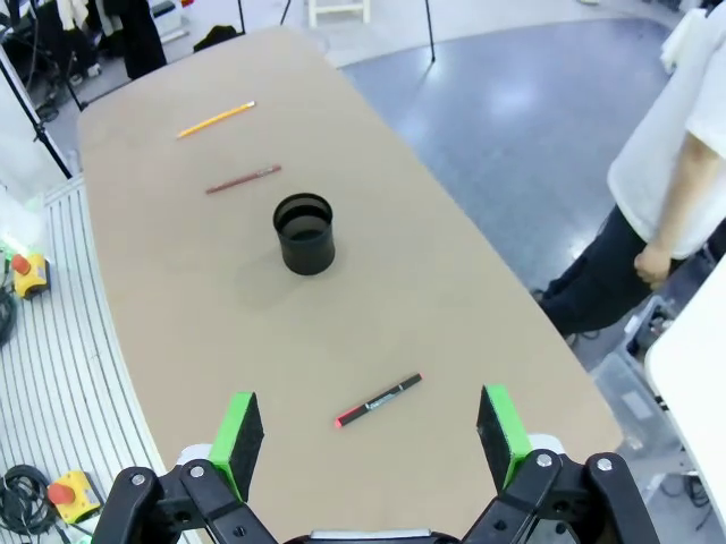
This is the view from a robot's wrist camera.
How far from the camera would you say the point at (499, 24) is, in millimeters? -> Approximately 2705 millimeters.
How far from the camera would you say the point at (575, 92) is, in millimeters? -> Approximately 2353 millimeters.
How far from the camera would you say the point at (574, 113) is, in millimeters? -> Approximately 2237 millimeters.
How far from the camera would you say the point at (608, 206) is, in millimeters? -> Approximately 1924 millimeters.
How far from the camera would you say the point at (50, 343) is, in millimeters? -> Approximately 686 millimeters.
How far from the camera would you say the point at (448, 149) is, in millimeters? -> Approximately 2028 millimeters.
